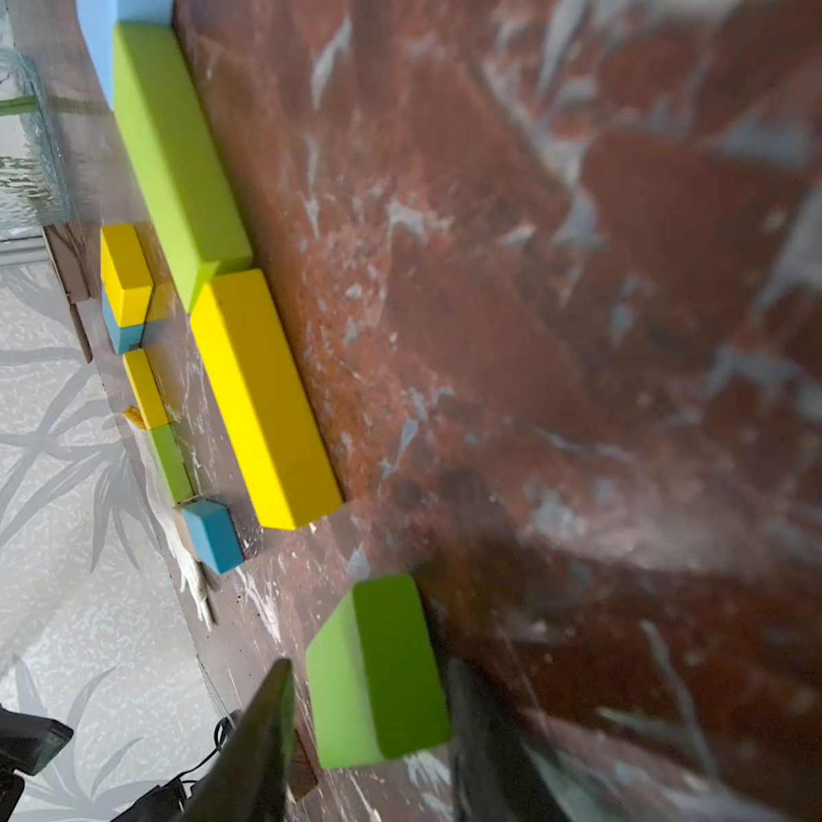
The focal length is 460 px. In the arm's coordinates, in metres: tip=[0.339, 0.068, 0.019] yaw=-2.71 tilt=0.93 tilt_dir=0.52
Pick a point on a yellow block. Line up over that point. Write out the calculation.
Yellow block: pixel (263, 403)
Where the gripper would land: (372, 677)
Gap right in the picture ≈ -0.049 m
Gap up in the picture ≈ 0.038 m
Picture right, in the arm's axes = (cos(yaw), sin(yaw)) = (cos(-2.71), sin(-2.71)) = (-0.908, -0.418)
Picture up, in the arm's axes = (-sin(yaw), cos(yaw)) = (0.418, -0.908)
Move = gap right · picture right + gap up · picture up = -0.049 · (-0.908, -0.418) + 0.038 · (0.418, -0.908) = (0.060, -0.014) m
Target = tip + move = (0.339, 0.068) + (0.060, -0.014) = (0.399, 0.054) m
Distance to move = √(0.060² + (-0.014)²) = 0.062 m
Lined up to begin with (within 0.02 m)? 0.062 ≥ 0.02, so no
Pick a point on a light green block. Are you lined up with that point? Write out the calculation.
Light green block: pixel (158, 109)
Where the gripper would land: (372, 677)
Gap right in the picture ≈ -0.091 m
Gap up in the picture ≈ 0.094 m
Picture right, in the arm's axes = (cos(yaw), sin(yaw)) = (cos(-2.71), sin(-2.71)) = (-0.908, -0.418)
Picture up, in the arm's axes = (-sin(yaw), cos(yaw)) = (0.418, -0.908)
Move = gap right · picture right + gap up · picture up = -0.091 · (-0.908, -0.418) + 0.094 · (0.418, -0.908) = (0.122, -0.047) m
Target = tip + move = (0.339, 0.068) + (0.122, -0.047) = (0.461, 0.021) m
Distance to move = √(0.122² + (-0.047)²) = 0.131 m
Lined up (within 0.02 m)? 0.131 ≥ 0.02, so no
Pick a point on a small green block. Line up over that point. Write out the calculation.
Small green block: pixel (162, 435)
Where the gripper would land: (372, 677)
Gap right in the picture ≈ -0.249 m
Gap up in the picture ≈ -0.080 m, ignoring height (the point only appears above the landing spot because of the viewpoint)
Picture right, in the arm's axes = (cos(yaw), sin(yaw)) = (cos(-2.71), sin(-2.71)) = (-0.908, -0.418)
Picture up, in the arm's axes = (-sin(yaw), cos(yaw)) = (0.418, -0.908)
Move = gap right · picture right + gap up · picture up = -0.249 · (-0.908, -0.418) + (-0.080) · (0.418, -0.908) = (0.193, 0.177) m
Target = tip + move = (0.339, 0.068) + (0.193, 0.177) = (0.532, 0.245) m
Distance to move = √(0.193² + 0.177²) = 0.262 m
Lined up to begin with (within 0.02 m)? 0.262 ≥ 0.02, so no
